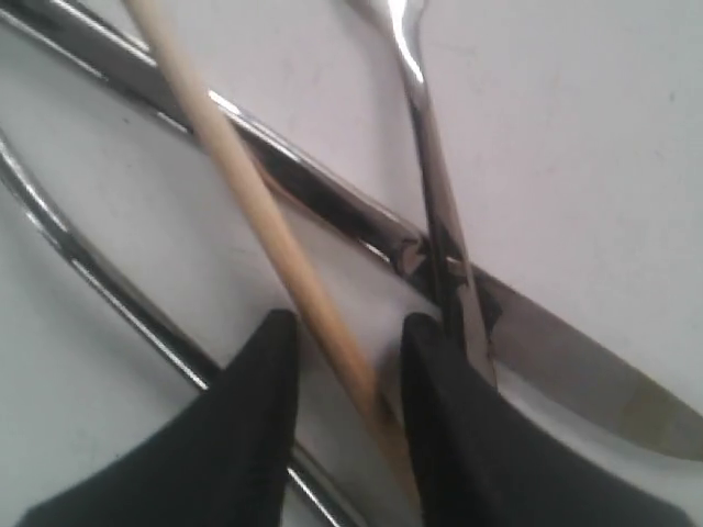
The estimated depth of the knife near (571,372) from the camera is 12.7 cm.
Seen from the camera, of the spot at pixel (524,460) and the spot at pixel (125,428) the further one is the spot at pixel (125,428).
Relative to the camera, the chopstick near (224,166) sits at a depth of 11.4 cm.
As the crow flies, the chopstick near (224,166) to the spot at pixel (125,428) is 6.5 cm.
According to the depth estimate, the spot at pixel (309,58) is 11.5 cm from the camera.
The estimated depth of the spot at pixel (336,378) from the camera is 12.3 cm.
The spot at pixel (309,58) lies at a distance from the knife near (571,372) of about 9.2 cm.
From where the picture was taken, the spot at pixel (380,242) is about 12.0 cm away.
